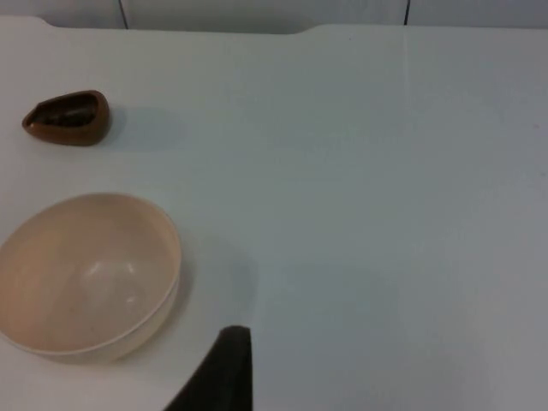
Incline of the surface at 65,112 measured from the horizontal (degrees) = 26
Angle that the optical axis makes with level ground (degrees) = 48
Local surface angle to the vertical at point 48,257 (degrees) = 22
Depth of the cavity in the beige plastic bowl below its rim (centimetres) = 6.3
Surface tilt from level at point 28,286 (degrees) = 68
